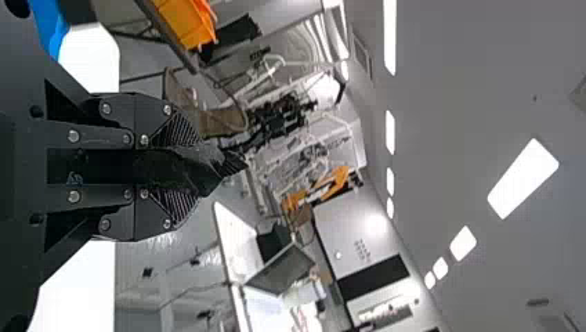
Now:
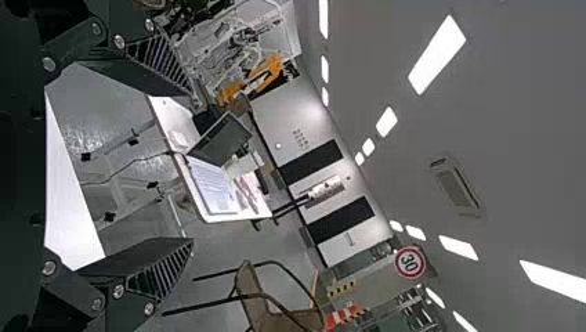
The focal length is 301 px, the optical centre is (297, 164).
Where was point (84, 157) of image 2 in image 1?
[146, 272]
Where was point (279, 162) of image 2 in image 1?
[338, 274]
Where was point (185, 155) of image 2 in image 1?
[243, 286]
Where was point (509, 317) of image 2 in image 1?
out of view
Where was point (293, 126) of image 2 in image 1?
[355, 236]
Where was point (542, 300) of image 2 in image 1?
out of view
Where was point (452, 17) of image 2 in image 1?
[538, 141]
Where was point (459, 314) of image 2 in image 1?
out of view
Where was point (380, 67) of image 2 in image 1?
[453, 184]
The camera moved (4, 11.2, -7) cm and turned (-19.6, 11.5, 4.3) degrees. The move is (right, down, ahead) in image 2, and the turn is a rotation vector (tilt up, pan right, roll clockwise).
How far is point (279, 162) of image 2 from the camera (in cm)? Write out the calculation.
In image 1: (338, 274)
Lens distortion: small
With the camera's turn undone = (338, 274) rotated by (19.6, -11.5, -4.3) degrees = (280, 165)
Shift in y = 165 - 162 = 3 px, too small to triangulate
Depth: about 903.4 cm
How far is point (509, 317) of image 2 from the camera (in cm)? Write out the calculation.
In image 1: out of view, so can't triangulate
Depth: about 440.5 cm
